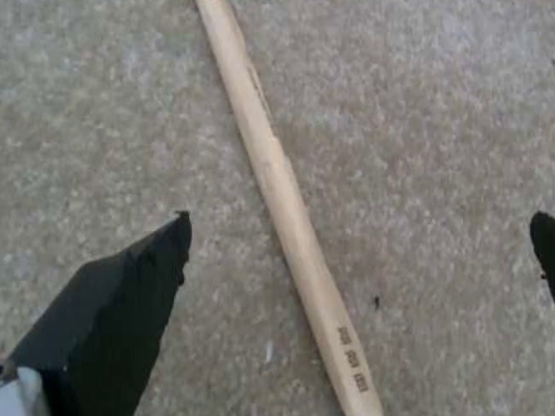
Does the spot at (134, 148) appear deeper in the image than the spot at (311, 370)? Write 1 for yes and 0 for no.
1
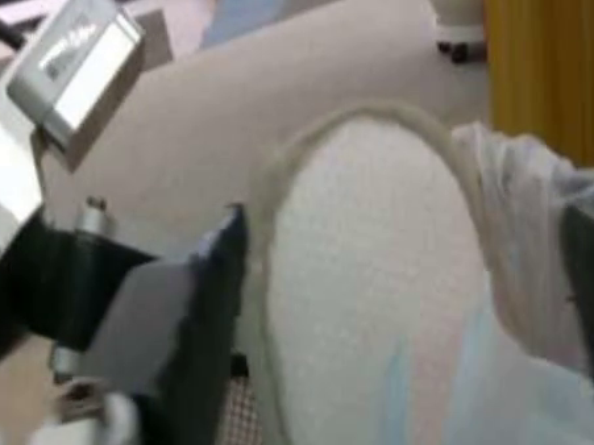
Does the spot at (79, 249) appear deeper in the image than the spot at (565, 61)? Write 1 for yes and 0 for no.
0
